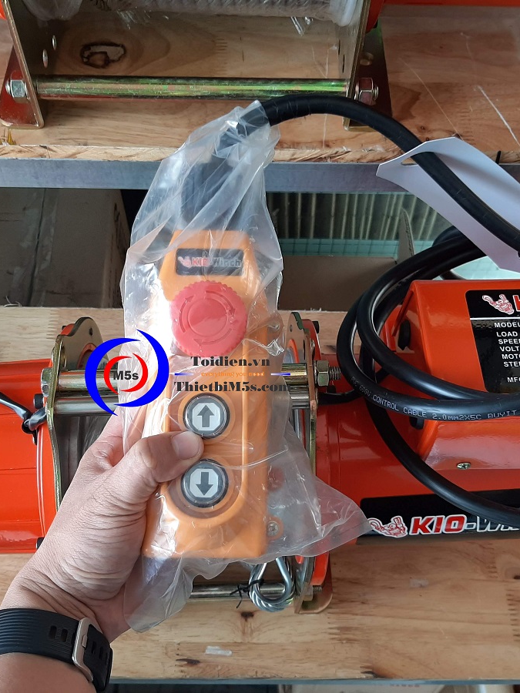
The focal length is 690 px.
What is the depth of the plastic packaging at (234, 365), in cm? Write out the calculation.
Edge pixels: (214, 119), (314, 556)
Physical size ≈ 25.2 cm
Size in the image = √((314 - 214)² + (556 - 119)²) = 448 px
Distance = focal length × physical size / size in the image = 690 × 25.2 / 448 = 38.8 cm
